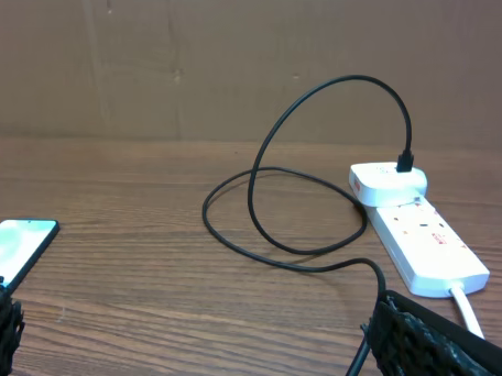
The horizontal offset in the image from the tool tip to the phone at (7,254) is 20.6 centimetres left.
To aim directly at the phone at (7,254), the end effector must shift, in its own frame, down.
